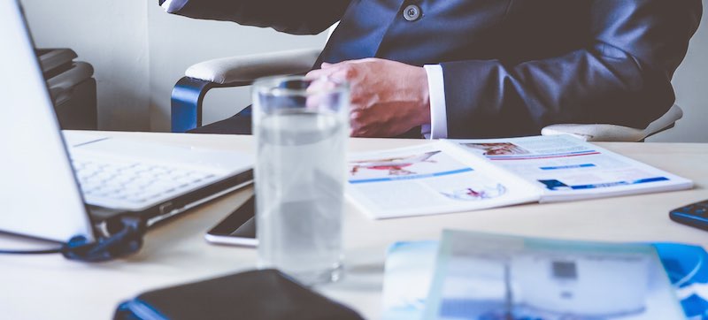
Which one's further back, the open magazine or the glass of water seen at (301, 175)?
(A) the open magazine
(B) the glass of water
(A)
Can you estimate how wide the glass of water seen at (301, 175) actually is?
(A) 0.042 meters
(B) 0.070 meters
(B)
What is the depth value of the laptop keyboard?
(A) 0.997 meters
(B) 1.941 meters
(C) 7.355 meters
(D) 3.778 meters
(A)
Length of the glass of water seen at (301, 175) (longest side)?
(A) 0.315 meters
(B) 0.160 meters
(C) 0.619 meters
(B)
